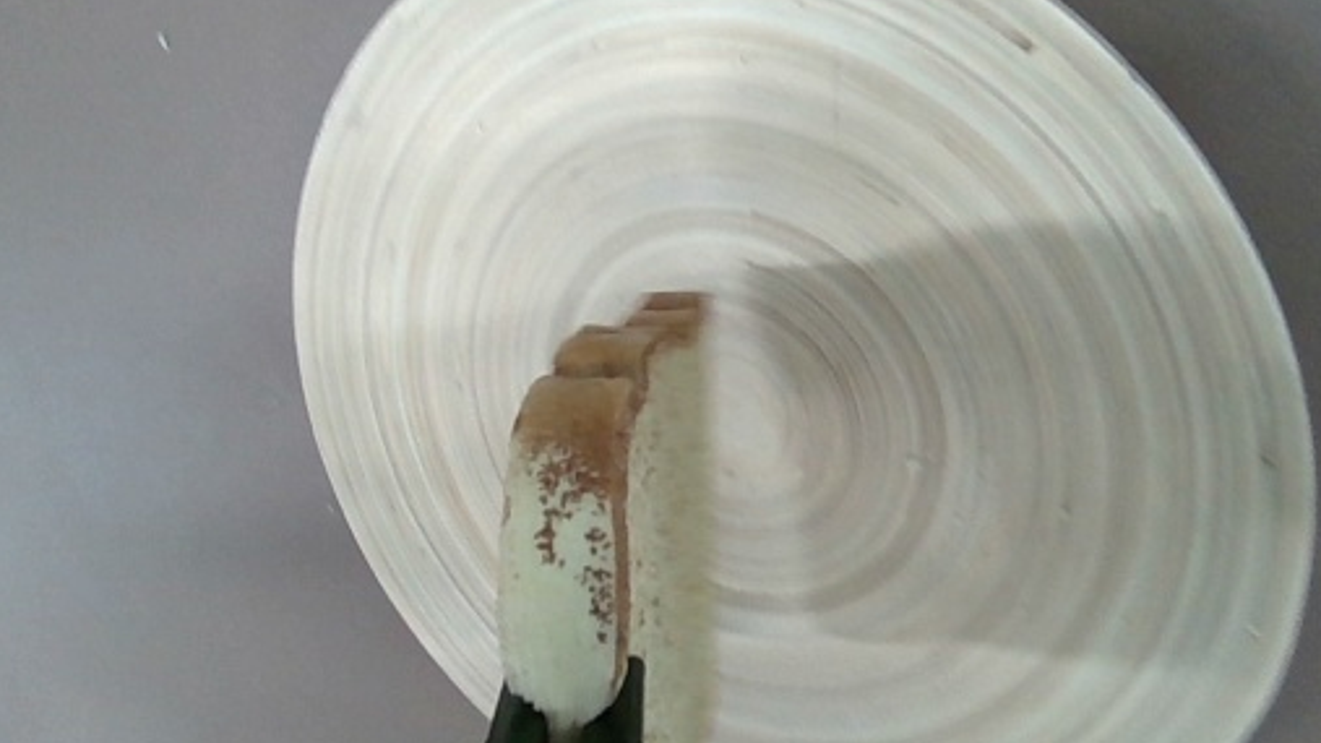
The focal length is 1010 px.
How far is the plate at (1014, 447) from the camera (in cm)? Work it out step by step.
Real size ≈ 28.4 cm
Edge pixels: (305, 186), (1311, 521)
Size in the image = √((1311 - 305)² + (521 - 186)²) = 1060 px
Depth = focal length × real size / size in the image = 1010 × 28.4 / 1060 = 27.1 cm
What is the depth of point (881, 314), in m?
0.27
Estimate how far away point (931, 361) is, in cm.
26.3
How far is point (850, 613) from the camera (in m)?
0.30
